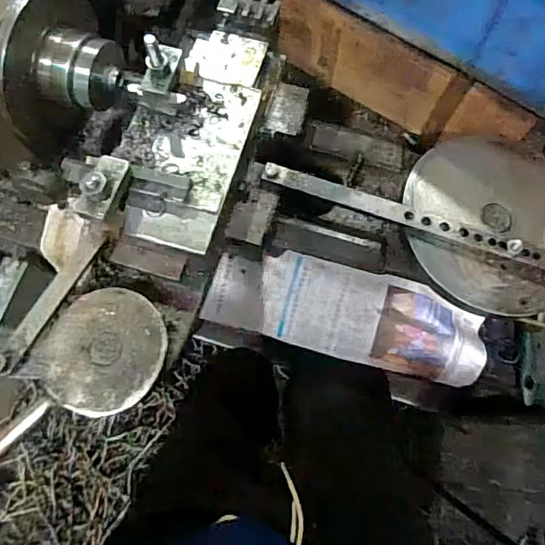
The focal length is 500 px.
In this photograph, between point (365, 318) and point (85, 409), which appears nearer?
point (85, 409)

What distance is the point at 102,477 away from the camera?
3.920ft

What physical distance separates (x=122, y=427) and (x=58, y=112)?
842 mm

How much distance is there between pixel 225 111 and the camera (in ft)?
1.547

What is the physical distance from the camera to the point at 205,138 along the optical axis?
464mm

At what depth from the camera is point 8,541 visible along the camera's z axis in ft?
3.967

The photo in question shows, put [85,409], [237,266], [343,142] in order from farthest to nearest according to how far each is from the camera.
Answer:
[237,266] > [343,142] > [85,409]

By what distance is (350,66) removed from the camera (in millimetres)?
633

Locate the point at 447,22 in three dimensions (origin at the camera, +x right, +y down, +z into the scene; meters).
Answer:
(0.181, -0.256, 0.474)

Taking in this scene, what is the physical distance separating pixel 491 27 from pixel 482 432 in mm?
1039

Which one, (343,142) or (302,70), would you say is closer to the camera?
(343,142)

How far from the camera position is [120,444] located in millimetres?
1180

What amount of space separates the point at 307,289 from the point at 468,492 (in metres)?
0.900

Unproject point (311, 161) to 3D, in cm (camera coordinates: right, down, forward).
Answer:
(4.5, -12.8, 55.5)

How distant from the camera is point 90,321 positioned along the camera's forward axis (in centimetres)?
45.1

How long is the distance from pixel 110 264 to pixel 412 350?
33.8cm

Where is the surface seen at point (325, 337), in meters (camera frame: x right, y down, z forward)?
(0.063, 0.070, 0.615)

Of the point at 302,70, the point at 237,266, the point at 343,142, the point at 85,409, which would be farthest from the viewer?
the point at 302,70

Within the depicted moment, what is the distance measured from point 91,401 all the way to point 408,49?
48.2 centimetres

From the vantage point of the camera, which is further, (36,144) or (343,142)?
(343,142)

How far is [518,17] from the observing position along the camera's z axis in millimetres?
423

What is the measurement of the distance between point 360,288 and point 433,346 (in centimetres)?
10.0

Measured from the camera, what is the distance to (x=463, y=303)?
0.491m
